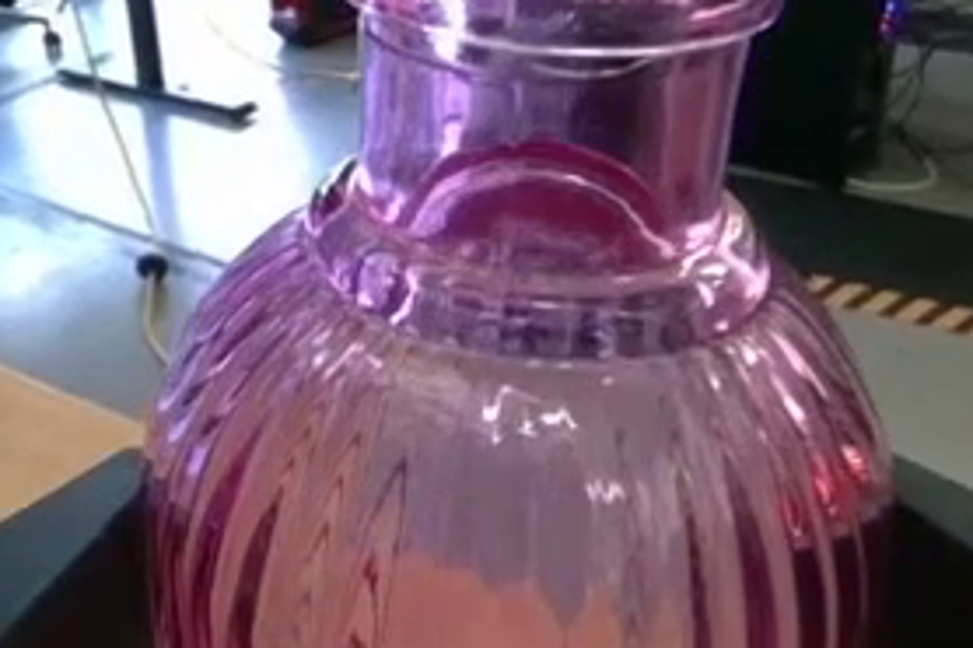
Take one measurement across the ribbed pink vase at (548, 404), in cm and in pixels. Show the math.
True size ≈ 5.8 cm
Edge pixels: (155, 404), (869, 404)
Size in pixels = 869 - 155 = 714 px
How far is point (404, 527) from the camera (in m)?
0.080
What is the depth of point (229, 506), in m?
0.086
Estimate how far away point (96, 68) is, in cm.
344.9
